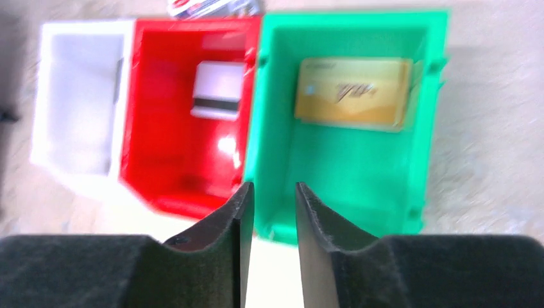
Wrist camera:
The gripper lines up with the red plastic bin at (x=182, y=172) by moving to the left.
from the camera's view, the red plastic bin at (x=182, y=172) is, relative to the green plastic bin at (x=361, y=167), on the left.
